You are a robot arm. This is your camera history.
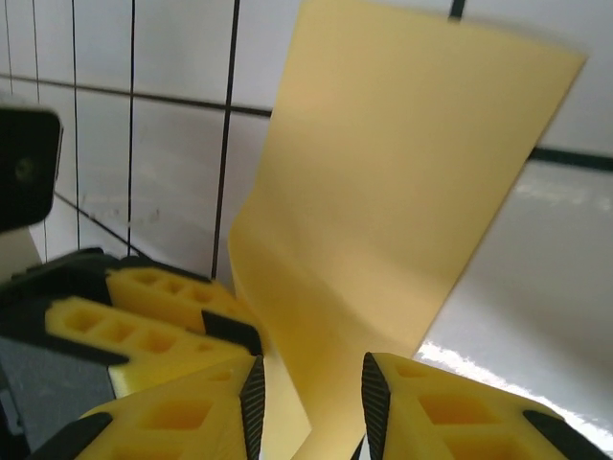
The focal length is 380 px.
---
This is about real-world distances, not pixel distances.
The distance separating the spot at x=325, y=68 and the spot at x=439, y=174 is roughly 6 cm.
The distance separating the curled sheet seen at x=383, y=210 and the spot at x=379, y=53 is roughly 5 cm.
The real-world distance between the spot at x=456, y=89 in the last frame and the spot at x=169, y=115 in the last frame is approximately 16 cm.
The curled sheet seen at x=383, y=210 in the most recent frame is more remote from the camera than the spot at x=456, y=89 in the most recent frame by 2 cm.
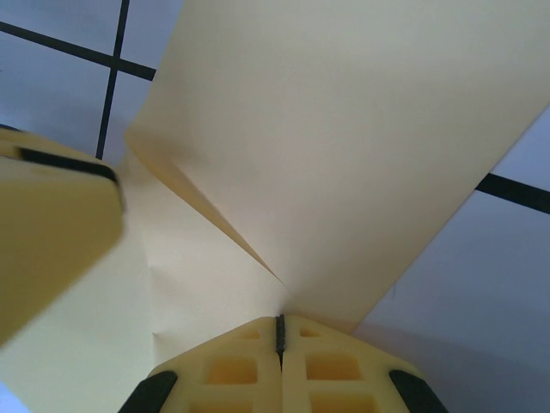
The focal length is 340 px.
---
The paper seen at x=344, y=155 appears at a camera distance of 8 cm.
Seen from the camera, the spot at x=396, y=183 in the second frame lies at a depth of 8 cm.
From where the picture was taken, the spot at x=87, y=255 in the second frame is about 7 cm away.
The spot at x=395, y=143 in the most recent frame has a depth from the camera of 8 cm.
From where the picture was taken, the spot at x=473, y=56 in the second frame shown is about 7 cm away.
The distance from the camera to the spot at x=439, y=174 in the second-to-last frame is 11 cm.
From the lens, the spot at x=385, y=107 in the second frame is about 8 cm away.
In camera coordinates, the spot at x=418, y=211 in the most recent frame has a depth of 8 cm.
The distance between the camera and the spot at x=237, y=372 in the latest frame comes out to 7 cm.
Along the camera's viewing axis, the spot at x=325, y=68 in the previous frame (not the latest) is 14 cm out.
